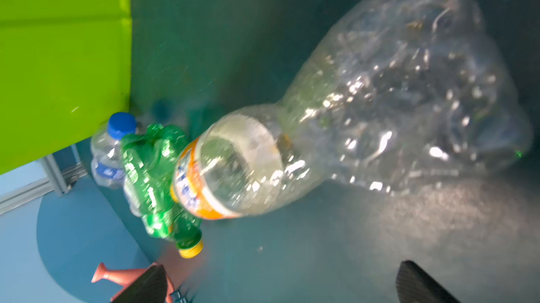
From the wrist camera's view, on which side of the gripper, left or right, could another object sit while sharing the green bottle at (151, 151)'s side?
left
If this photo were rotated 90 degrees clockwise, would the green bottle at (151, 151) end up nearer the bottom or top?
top
